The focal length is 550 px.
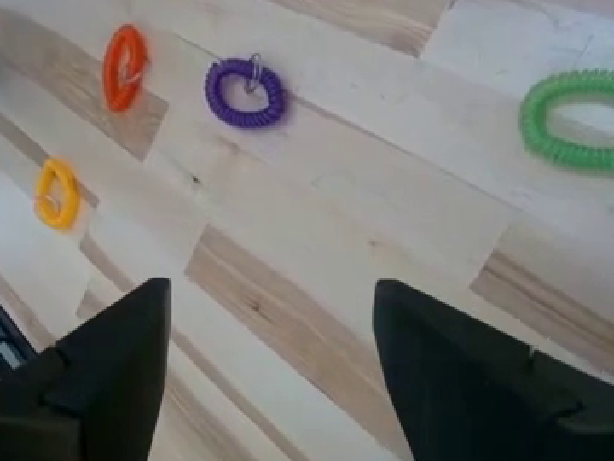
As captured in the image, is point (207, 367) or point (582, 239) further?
point (207, 367)

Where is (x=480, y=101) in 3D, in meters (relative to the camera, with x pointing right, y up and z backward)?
(0.081, 0.062, -0.278)

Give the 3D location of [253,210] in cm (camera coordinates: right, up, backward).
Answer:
(-3.4, 1.2, -33.7)

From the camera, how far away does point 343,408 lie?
0.303 meters

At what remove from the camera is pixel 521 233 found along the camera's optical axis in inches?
10.53

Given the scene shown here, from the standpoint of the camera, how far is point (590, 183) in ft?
0.838

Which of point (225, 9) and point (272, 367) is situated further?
point (225, 9)

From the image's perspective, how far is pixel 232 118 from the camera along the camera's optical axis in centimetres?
34.0

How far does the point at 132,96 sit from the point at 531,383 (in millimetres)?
375

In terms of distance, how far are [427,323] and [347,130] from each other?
23.3 cm

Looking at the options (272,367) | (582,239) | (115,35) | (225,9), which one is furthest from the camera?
(115,35)

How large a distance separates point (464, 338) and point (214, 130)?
0.969 feet

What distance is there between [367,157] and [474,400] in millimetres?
236

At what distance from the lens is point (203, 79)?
361mm

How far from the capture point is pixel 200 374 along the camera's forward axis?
13.76 inches

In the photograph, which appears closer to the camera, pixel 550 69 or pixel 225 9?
pixel 550 69

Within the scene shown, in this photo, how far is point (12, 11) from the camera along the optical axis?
0.475 metres

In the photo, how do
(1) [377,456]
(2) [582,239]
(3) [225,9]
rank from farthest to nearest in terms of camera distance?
(3) [225,9], (1) [377,456], (2) [582,239]

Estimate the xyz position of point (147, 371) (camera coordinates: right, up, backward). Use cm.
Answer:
(-2.5, -2.2, -8.4)

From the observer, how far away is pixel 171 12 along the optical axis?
0.378 metres

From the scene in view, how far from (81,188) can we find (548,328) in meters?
0.328

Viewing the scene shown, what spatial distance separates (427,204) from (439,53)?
2.99 inches

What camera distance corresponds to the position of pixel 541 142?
0.261 meters
